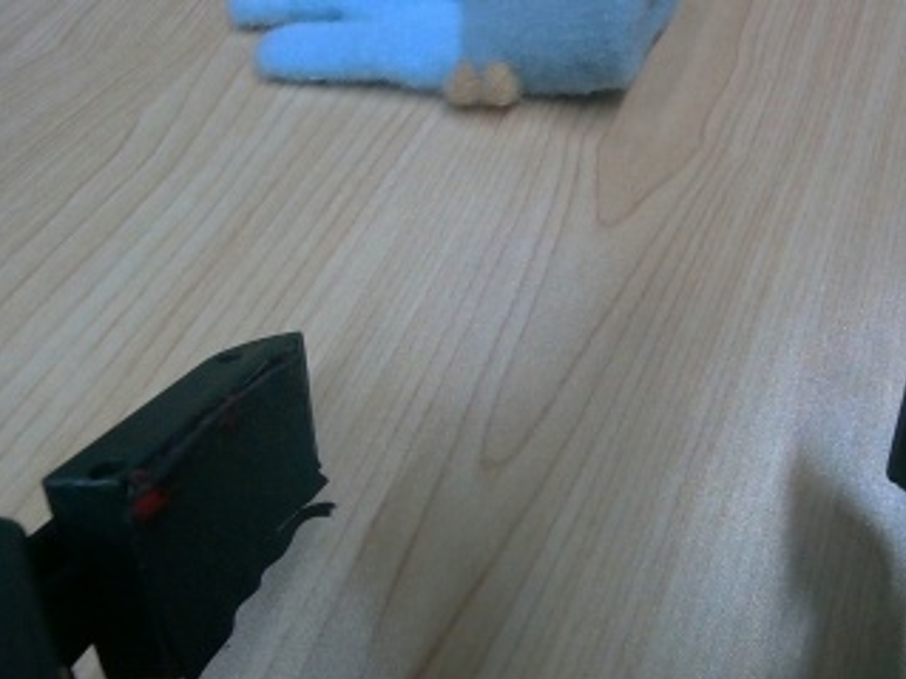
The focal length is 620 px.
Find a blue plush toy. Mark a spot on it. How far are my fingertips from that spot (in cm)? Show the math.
Where the fingertips would meet: at (601, 376), depth: about 11.2 cm
Blue plush toy: at (481, 49), depth: about 14.7 cm
Ahead = object depth - fingertip depth = 14.7 - 11.2 = 3.5 cm
Right of the fingertips: about -2.5 cm
Down from the fingertips: about -7.6 cm
Total distance = sqrt(ahead^2 + right^2 + down^2) = sqrt(3.5^2 + (-2.5)^2 + (-7.6)^2) = 8.7 cm
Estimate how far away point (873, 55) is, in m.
0.16
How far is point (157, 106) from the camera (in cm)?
16.6
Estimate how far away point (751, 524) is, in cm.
10.1
